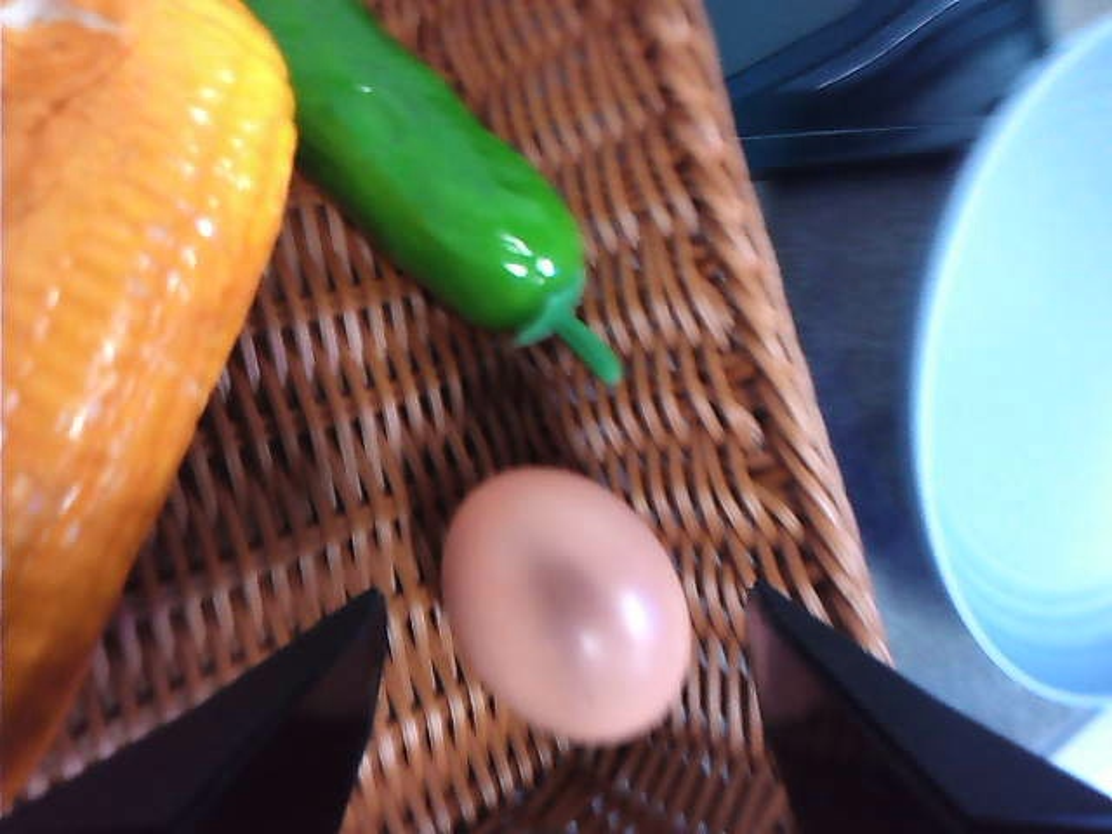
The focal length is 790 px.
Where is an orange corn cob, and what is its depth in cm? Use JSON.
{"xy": [122, 296], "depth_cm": 10.5}
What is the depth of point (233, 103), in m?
0.116
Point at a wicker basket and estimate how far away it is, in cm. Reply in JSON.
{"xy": [730, 348], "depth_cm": 16.0}
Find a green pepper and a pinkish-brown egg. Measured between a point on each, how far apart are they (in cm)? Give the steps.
Green pepper: at (436, 174), depth ~ 14.6 cm
Pinkish-brown egg: at (565, 600), depth ~ 14.4 cm
Offset in the image plane ~ 8.2 cm
Depth offset = 14.6 - 14.4 = 0.2 cm
Distance = sqrt(offset in the image plane**2 + depth offset**2) = sqrt(8.2**2 + 0.2**2) = 8.2 cm
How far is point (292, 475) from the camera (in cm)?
15.9
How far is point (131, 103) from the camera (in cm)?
10.7
